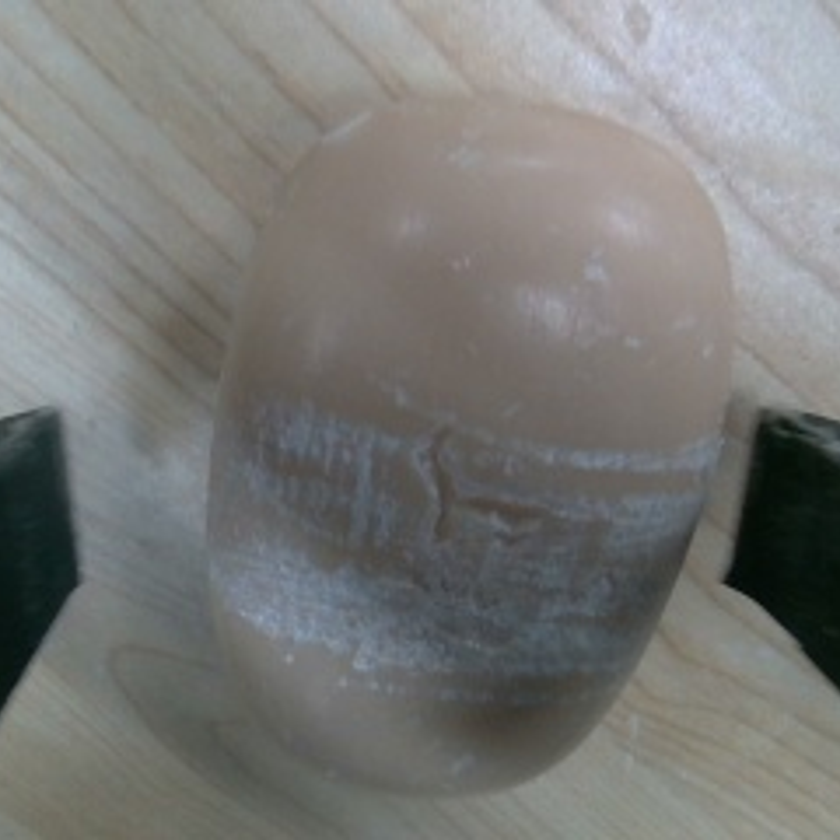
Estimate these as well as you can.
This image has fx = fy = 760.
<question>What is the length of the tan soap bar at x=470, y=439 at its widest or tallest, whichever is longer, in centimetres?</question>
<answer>Approximately 7.6 centimetres.</answer>
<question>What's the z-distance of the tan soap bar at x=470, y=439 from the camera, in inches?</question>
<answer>Approximately 2.9 inches.</answer>
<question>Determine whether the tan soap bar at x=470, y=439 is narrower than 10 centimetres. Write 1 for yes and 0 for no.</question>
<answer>1</answer>
